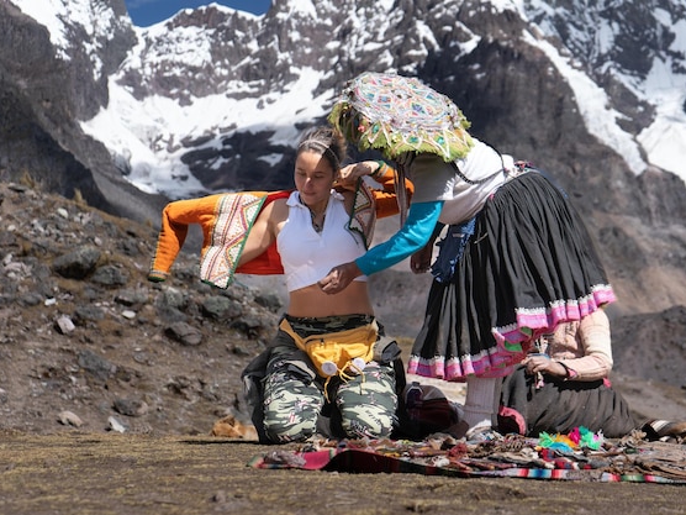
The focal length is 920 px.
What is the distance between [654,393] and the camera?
20929 mm

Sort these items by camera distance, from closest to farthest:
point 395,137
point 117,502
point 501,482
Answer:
point 117,502, point 501,482, point 395,137

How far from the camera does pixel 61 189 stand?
5004cm

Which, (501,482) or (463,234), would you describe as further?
(463,234)

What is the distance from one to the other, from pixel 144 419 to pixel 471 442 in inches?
206

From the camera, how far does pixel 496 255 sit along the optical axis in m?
3.95

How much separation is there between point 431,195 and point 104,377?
5.72 m

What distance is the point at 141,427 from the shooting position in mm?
8030

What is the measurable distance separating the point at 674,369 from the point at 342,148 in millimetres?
30751

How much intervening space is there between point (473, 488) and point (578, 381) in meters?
2.01

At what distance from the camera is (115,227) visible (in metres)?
12.8

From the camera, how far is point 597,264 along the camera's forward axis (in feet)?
13.3

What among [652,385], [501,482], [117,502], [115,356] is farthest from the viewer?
[652,385]

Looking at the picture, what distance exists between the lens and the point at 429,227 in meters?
3.83

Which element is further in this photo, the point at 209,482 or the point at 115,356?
the point at 115,356

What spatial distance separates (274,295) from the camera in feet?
43.6

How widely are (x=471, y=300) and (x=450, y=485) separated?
1.45 metres

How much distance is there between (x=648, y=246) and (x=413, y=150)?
7442 cm

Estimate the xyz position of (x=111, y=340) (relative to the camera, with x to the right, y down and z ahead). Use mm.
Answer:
(-2428, 867, 9667)

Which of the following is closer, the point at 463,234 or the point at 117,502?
the point at 117,502

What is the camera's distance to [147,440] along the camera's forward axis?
490 centimetres

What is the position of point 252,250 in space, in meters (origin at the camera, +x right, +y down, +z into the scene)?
(-0.43, -0.04, 4.37)

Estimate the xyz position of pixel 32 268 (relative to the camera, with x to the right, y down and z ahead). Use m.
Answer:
(-3.49, 0.12, 10.34)
